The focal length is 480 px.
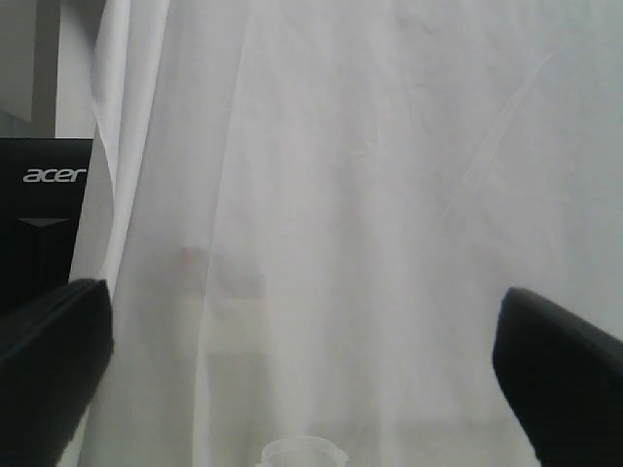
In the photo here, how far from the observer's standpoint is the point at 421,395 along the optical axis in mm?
688

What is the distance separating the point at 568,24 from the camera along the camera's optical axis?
72.5cm

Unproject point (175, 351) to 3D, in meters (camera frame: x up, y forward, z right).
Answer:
(-0.187, 0.643, -0.179)

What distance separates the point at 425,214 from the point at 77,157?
0.520m

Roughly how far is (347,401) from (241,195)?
32.4cm

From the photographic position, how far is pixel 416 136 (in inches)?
27.39

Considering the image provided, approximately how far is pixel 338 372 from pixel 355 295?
110 millimetres

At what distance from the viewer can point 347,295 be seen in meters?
0.675

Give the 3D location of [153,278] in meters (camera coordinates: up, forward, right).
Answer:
(-0.089, 0.640, -0.208)

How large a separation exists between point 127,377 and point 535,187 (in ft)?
2.080

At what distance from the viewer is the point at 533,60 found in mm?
717

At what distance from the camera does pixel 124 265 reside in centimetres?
63.4

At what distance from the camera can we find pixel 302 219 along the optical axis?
66.9cm

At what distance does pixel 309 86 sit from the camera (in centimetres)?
68.0

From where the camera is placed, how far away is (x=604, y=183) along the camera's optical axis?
2.388 ft

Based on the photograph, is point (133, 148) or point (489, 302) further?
point (489, 302)

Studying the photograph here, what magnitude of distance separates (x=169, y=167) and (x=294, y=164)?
16.7 cm

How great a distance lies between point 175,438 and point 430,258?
427 mm

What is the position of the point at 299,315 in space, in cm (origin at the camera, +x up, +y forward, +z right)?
(-14.5, 66.6, -1.4)
